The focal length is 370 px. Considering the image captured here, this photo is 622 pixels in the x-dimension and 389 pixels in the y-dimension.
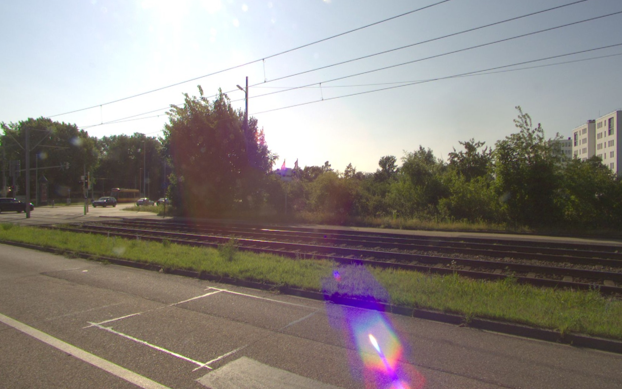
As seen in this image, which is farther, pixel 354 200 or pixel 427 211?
pixel 354 200

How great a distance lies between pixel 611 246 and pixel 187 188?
3039 cm

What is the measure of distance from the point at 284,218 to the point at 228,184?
294 inches

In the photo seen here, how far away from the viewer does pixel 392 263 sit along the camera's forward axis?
8.99 meters

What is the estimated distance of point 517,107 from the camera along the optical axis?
707 inches

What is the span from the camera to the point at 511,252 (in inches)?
458

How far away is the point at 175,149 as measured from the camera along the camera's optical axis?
3198 cm

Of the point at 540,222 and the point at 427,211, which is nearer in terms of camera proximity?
the point at 540,222

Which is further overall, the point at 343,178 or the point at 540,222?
the point at 343,178

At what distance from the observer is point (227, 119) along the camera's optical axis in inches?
1153

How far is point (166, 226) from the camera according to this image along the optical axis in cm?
2228

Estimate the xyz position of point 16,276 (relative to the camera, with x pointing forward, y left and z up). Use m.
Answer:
(7.18, 5.87, -1.57)

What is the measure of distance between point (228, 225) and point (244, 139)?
37.4 ft

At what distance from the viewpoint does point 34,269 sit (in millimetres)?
7788

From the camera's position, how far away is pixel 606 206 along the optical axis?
55.0ft

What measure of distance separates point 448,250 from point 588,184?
440 inches

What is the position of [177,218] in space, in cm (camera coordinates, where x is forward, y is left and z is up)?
(2863, 1054, -179)

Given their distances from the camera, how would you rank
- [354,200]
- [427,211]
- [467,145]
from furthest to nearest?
1. [467,145]
2. [354,200]
3. [427,211]

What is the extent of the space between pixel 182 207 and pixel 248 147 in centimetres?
802

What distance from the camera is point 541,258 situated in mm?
10087

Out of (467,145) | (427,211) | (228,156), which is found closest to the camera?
(427,211)

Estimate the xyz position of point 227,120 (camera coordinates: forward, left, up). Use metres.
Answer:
(29.27, 6.70, 5.72)

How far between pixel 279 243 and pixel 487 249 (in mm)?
6952
